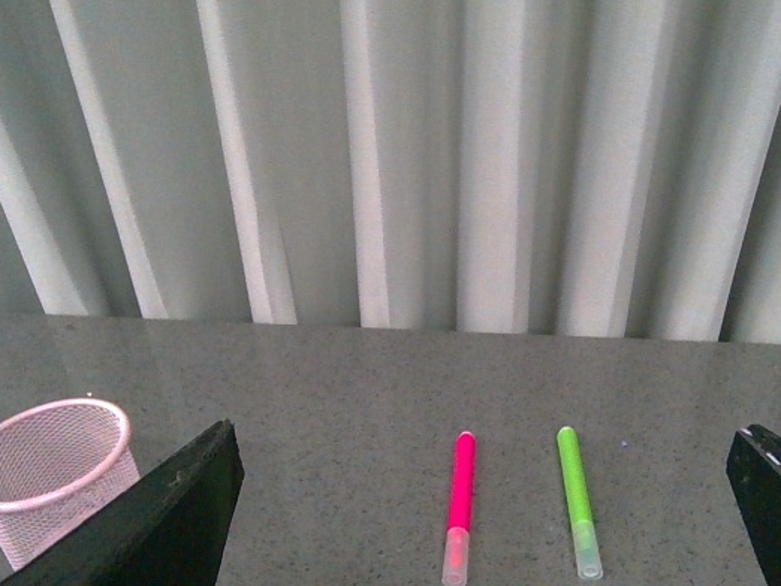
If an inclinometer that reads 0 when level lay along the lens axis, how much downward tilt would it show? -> 27 deg
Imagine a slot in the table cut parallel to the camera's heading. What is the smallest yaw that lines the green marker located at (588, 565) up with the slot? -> 8 deg
